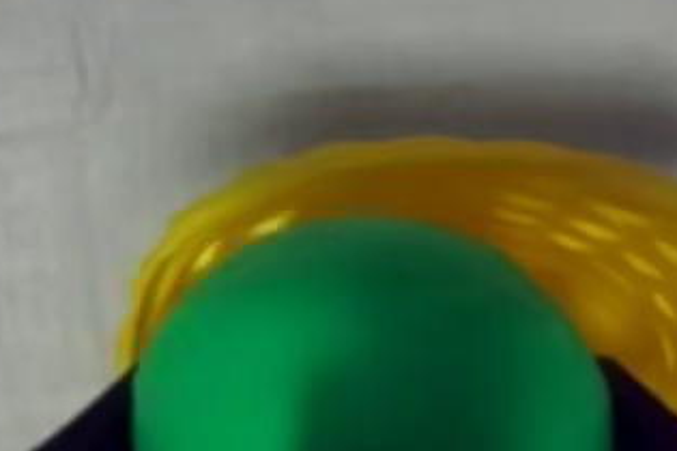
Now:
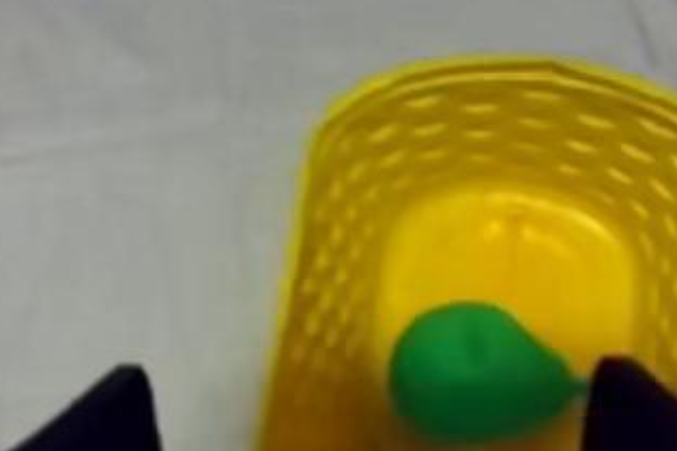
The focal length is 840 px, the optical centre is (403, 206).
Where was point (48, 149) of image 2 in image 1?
out of view
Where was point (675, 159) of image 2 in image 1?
out of view
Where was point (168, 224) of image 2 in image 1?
[6, 274]
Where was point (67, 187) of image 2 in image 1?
out of view
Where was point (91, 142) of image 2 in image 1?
out of view
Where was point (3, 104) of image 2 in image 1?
out of view
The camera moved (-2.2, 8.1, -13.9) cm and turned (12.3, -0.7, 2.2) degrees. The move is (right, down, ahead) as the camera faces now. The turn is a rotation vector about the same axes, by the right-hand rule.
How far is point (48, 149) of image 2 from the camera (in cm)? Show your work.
In image 1: out of view, so can't triangulate
Depth ≈ 42.4 cm
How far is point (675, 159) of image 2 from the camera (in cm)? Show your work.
In image 1: out of view, so can't triangulate
Depth ≈ 33.9 cm
